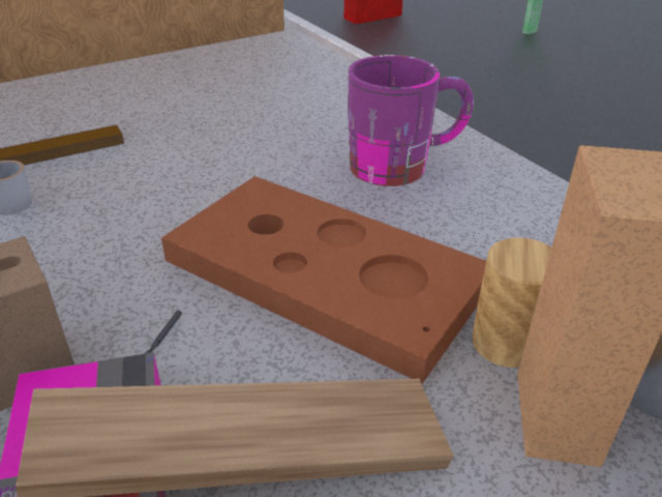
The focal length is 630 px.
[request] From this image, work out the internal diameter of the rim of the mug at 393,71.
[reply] 6.4 cm
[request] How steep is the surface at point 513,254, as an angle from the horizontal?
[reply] 0 deg
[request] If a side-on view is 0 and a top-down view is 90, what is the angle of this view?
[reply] 37 deg
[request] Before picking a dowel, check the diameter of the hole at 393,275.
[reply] 4.3 cm
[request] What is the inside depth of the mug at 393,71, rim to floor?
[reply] 8.2 cm
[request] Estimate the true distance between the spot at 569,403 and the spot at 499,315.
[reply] 6.7 cm
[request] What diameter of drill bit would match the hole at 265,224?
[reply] 2.5 cm
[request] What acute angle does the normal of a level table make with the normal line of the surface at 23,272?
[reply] 0 deg
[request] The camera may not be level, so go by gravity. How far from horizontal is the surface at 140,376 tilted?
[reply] 0 deg
